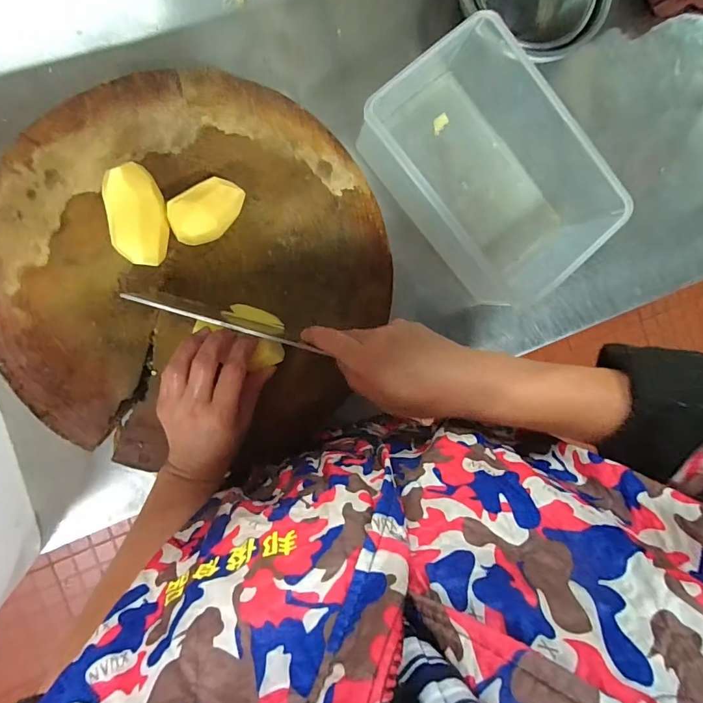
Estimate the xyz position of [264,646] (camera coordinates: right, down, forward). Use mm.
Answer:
(-38, 125, 187)

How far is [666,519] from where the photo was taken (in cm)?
24.0

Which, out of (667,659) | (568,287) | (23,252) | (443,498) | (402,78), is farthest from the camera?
(568,287)

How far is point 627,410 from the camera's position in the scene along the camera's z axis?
289 mm

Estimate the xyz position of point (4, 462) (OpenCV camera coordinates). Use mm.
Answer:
(-378, 119, 438)

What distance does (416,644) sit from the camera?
0.567 feet

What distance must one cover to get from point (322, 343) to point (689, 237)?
24.43 inches

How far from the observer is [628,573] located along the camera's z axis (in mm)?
197

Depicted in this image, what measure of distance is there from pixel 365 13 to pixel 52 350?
57.2cm

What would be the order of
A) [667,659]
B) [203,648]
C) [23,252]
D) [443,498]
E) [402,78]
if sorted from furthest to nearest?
1. [402,78]
2. [23,252]
3. [443,498]
4. [203,648]
5. [667,659]

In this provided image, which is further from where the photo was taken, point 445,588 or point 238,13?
point 238,13

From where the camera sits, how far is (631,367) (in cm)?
30.0

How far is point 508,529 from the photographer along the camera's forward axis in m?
0.22

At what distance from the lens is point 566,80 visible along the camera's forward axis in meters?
0.64

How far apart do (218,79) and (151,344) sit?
27.8 cm

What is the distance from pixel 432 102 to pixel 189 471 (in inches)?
21.10

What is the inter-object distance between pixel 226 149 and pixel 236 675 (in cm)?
41.8

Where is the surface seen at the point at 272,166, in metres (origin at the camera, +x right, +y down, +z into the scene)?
(-0.083, -0.194, 0.417)

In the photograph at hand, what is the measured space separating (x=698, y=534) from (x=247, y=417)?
316mm

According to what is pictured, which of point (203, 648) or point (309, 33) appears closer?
point (203, 648)

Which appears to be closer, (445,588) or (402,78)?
(445,588)

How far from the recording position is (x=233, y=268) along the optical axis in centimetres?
41.9

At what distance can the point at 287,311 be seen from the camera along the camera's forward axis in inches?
16.94
